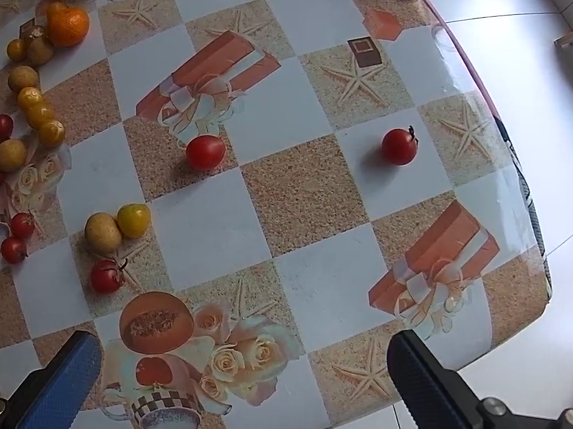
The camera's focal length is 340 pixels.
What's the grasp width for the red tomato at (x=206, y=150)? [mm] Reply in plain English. The red tomato at (x=206, y=150) is approximately 24 mm in width.
